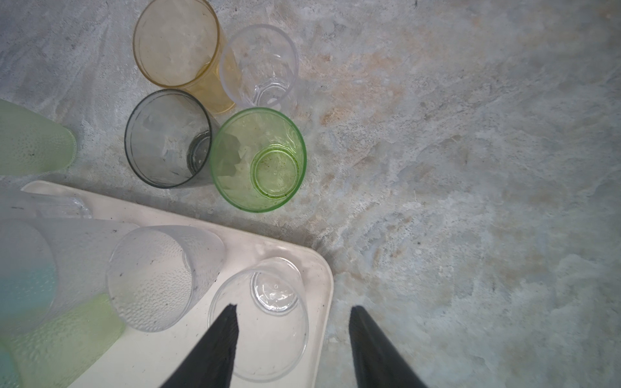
Input: Does aligning the hand with the pale green tumbler @ (37,143) involve moving right? (Y/N)
Output: N.
Input: Does aligning the hand with the bright green faceted tumbler @ (257,162) involve moving right? (Y/N)
Output: N.
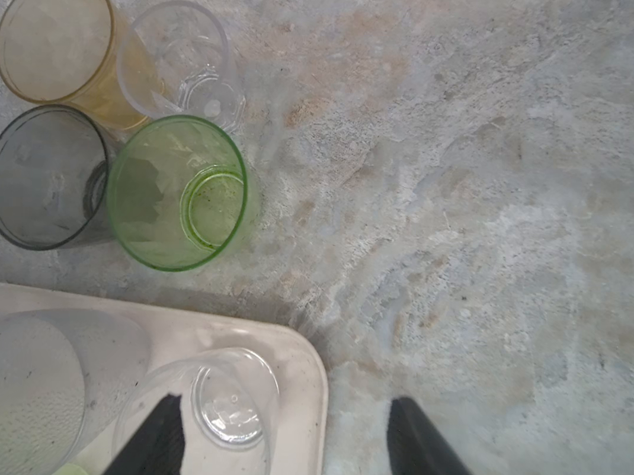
Input: Does aligning the hand with the bright green faceted tumbler involve moving right? (Y/N)
Output: N.
